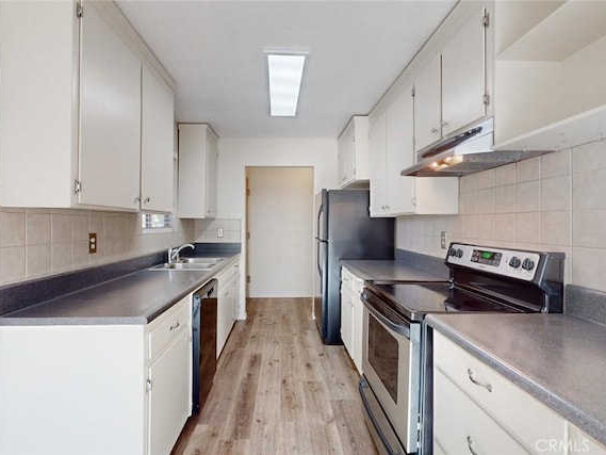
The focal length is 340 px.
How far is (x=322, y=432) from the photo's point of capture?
204 centimetres

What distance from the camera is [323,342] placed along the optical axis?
3.51 metres

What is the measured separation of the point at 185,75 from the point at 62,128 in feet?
4.42

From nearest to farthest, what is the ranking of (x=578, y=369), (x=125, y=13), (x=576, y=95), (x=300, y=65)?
1. (x=578, y=369)
2. (x=576, y=95)
3. (x=125, y=13)
4. (x=300, y=65)

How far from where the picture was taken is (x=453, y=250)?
201 centimetres

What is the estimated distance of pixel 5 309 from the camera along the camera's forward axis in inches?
53.7

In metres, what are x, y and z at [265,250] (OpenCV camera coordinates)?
(-0.61, 0.39, 5.56)

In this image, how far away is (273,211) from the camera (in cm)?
559

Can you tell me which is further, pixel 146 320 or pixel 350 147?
pixel 350 147

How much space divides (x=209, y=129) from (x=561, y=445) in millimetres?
3811

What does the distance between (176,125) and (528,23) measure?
3.24 metres

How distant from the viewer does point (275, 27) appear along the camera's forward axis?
1.85 metres

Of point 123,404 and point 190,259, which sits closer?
point 123,404

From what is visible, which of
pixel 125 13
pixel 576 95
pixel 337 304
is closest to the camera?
pixel 576 95

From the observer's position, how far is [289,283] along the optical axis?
557 cm

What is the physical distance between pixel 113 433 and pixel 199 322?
831 mm

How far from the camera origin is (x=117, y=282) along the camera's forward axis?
215cm

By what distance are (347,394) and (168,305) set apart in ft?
5.09

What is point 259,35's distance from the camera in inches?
76.1

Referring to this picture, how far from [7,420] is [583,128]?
7.62ft

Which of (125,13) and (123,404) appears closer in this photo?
(123,404)

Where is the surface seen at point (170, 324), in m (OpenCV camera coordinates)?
(-0.66, 0.49, 1.70)

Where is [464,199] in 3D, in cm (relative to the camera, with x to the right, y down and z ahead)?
(103, -18, 211)
